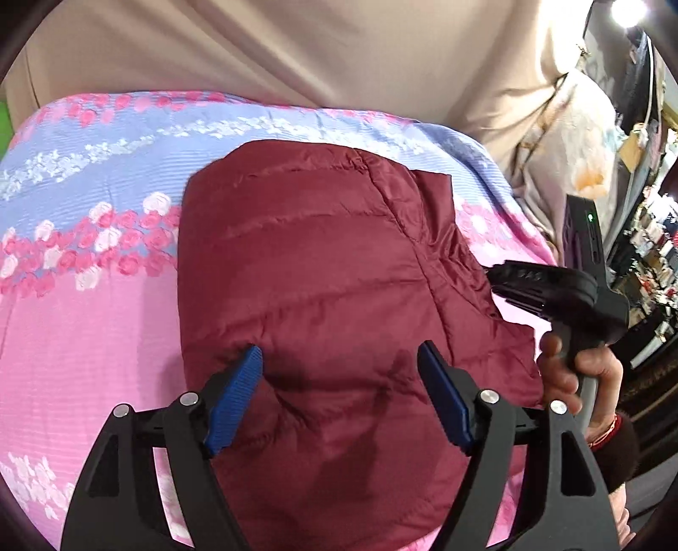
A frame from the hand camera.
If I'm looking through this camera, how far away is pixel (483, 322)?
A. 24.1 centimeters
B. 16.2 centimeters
B. 16.2 centimeters
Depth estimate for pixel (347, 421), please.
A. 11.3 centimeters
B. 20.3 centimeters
A. 11.3 centimeters
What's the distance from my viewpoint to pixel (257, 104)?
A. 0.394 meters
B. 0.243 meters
A. 0.394 meters
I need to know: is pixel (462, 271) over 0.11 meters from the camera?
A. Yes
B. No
A. Yes
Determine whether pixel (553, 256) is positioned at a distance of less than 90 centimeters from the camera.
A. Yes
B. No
A. Yes
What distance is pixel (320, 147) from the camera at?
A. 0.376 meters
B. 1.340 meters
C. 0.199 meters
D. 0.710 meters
C. 0.199 meters
